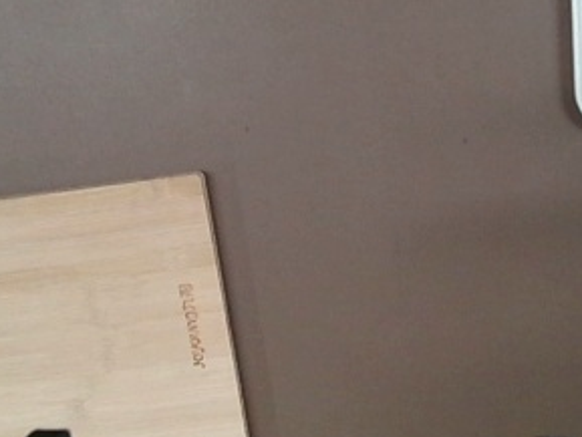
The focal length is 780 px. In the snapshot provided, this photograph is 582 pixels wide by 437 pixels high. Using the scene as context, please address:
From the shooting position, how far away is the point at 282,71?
0.590 m

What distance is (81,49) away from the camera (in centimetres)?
59.4

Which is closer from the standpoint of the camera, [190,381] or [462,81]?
[462,81]

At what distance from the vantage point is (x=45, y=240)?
61.3cm

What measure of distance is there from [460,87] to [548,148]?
85mm

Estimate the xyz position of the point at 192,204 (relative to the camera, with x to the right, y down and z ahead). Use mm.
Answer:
(-74, -11, 600)

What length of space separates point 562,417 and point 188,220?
1.138 feet

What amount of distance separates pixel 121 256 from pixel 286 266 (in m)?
0.127

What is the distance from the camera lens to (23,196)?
0.609 metres

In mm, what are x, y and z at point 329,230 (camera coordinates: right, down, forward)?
(31, 9, 614)

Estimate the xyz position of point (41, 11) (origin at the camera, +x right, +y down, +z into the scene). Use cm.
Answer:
(-18.5, -15.5, 59.0)

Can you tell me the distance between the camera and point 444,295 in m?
0.620

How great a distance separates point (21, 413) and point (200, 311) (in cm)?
16.9

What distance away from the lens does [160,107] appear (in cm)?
60.0

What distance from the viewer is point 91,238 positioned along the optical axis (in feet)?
2.004

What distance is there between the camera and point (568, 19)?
57.0 centimetres

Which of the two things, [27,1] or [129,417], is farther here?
[129,417]

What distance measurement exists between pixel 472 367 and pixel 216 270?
22.1 cm

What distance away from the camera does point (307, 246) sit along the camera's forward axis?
2.026 ft

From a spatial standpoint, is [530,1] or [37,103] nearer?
[530,1]

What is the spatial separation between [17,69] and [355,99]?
0.840 feet
